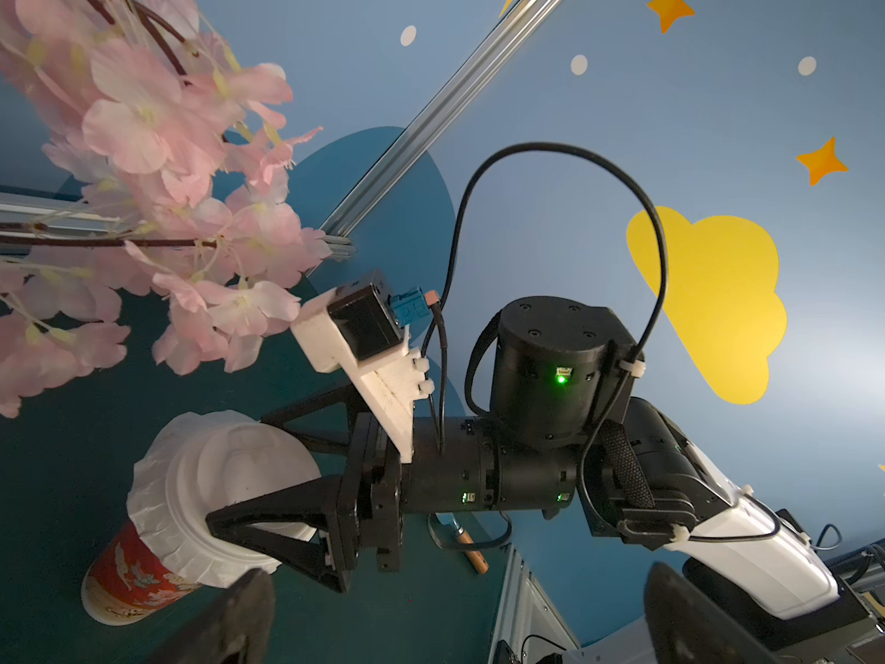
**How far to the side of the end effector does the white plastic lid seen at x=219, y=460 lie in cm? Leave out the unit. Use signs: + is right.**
-14.7

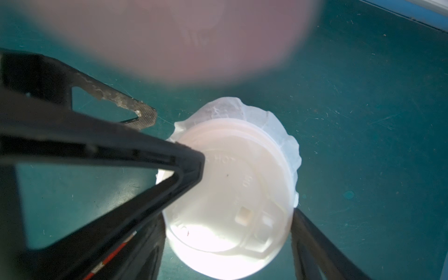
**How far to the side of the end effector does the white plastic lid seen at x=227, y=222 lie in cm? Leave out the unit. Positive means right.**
+0.2

